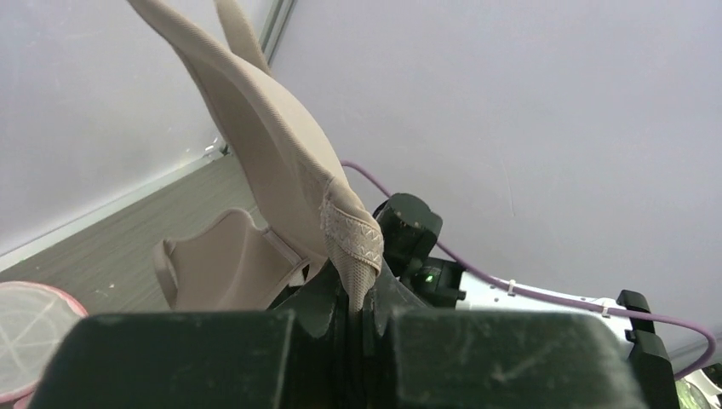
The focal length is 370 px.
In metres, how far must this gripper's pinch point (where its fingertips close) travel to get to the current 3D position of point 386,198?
0.660

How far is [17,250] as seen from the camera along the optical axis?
0.533 metres

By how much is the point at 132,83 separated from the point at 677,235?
906 mm

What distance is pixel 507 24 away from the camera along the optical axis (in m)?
0.577

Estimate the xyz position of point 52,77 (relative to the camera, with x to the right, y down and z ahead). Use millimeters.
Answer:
(-358, -151, 422)

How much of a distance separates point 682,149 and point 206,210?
32.98 inches

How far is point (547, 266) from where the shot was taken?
741 millimetres

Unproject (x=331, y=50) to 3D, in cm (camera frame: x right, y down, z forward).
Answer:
(-5.6, -30.0, 70.5)

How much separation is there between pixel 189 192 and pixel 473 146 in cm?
57.4

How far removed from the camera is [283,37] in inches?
28.77

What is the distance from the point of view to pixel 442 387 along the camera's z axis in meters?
0.030

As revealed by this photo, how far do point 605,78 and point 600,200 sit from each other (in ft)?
0.688

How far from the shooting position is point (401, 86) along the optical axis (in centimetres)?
68.6

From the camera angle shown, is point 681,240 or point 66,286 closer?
point 66,286

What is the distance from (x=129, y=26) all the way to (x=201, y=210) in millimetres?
365

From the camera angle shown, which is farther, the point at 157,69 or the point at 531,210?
the point at 531,210

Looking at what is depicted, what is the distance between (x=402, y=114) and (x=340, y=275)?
0.645 metres

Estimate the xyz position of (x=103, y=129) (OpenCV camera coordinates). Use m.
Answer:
(-0.380, -0.115, 0.538)

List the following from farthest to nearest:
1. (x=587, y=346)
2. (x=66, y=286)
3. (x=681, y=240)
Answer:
(x=681, y=240)
(x=66, y=286)
(x=587, y=346)

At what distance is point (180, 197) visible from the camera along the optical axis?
73.5 centimetres

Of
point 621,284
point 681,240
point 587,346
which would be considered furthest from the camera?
point 621,284

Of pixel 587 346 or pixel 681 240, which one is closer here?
pixel 587 346

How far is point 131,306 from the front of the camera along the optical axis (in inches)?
22.07

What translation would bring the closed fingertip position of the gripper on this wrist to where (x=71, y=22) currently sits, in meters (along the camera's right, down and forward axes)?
(-0.317, -0.221, 0.251)

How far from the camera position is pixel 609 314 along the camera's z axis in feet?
1.309

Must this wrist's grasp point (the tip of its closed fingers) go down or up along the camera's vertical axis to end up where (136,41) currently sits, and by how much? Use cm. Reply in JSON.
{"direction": "up", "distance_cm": 23.9}

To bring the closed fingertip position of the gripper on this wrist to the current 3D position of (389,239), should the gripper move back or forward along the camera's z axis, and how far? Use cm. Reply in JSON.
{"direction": "forward", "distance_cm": 24.7}
